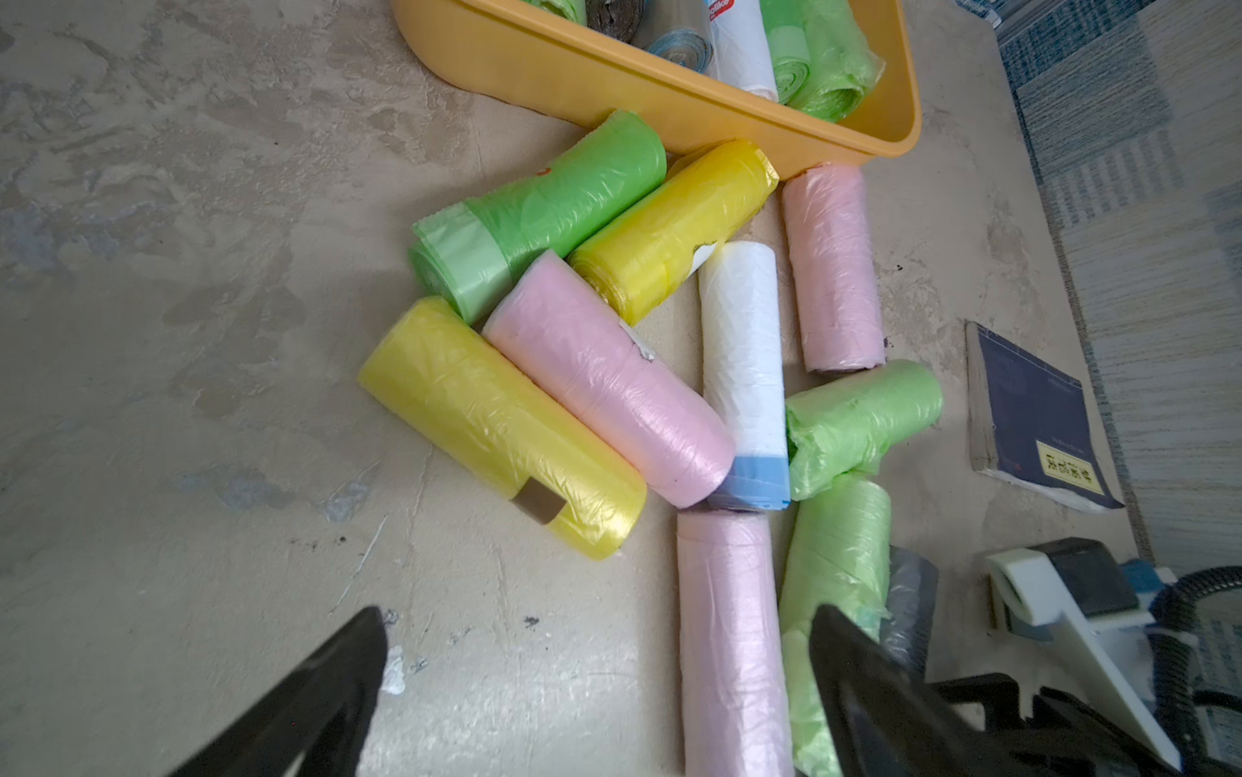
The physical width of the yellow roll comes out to 4 centimetres.
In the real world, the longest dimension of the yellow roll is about 13 centimetres.
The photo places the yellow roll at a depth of 17 centimetres.
